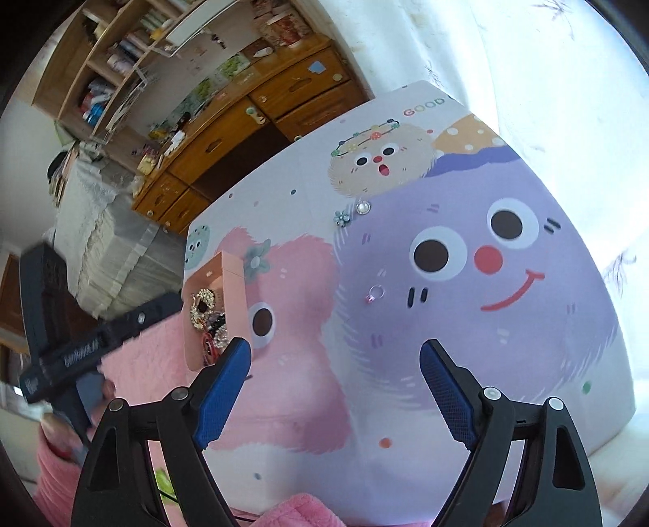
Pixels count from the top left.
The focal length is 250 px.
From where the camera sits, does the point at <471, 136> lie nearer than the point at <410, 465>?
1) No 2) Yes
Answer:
1
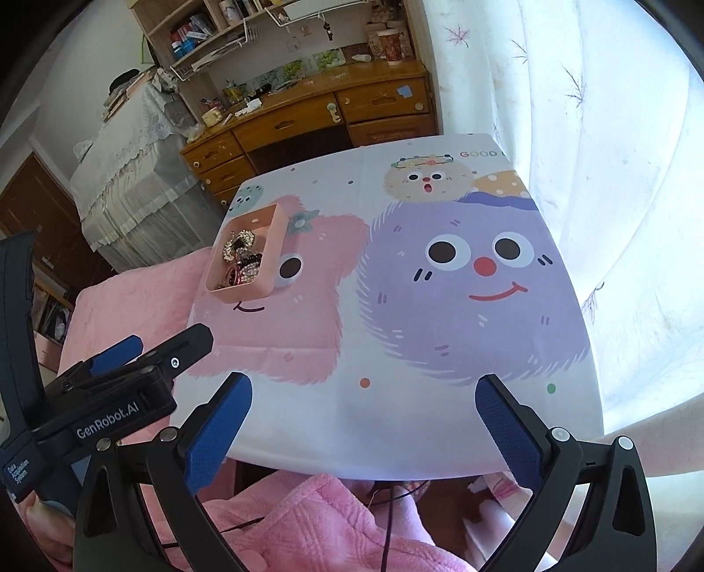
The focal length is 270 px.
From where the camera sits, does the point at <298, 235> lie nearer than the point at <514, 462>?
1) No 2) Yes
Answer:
1
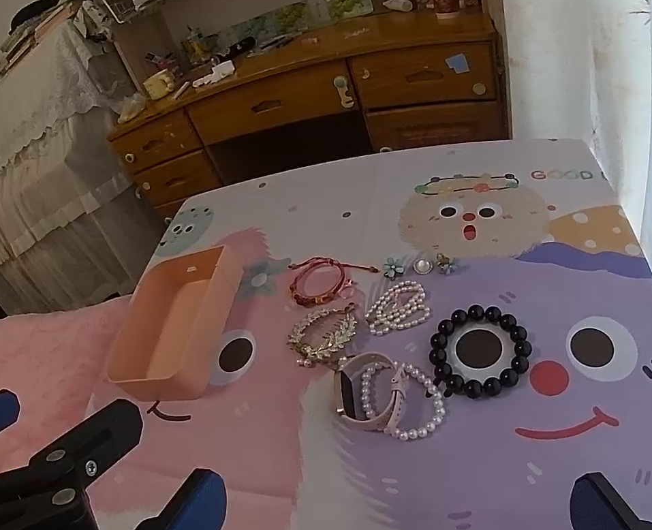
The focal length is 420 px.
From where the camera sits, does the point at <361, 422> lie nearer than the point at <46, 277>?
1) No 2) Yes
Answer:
2
